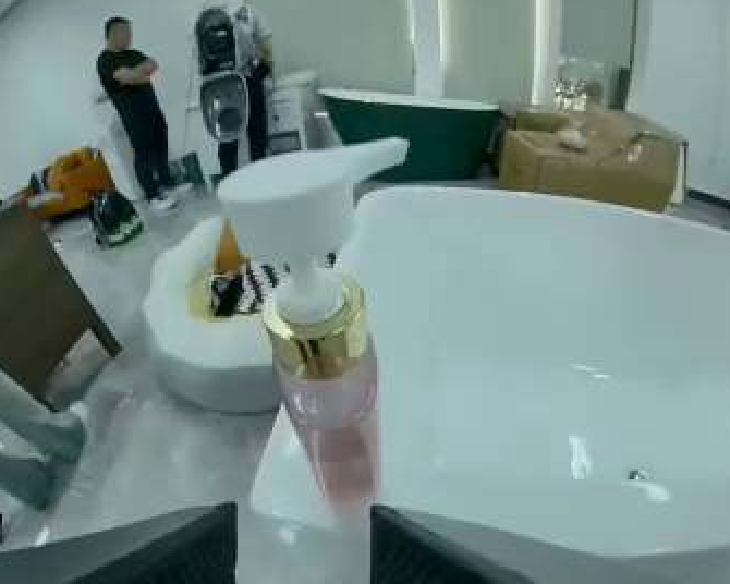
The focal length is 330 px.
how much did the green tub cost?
Can't tell from the photo.

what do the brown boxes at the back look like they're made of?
They look like they're made of cardboard.

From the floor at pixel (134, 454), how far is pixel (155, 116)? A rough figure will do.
2.67 metres

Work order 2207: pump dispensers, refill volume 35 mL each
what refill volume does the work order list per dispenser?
The work order lists 35 mL per dispenser.

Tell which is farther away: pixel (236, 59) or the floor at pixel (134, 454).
pixel (236, 59)

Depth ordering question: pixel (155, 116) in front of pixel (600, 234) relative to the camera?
no

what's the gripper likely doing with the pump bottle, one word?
Grasping

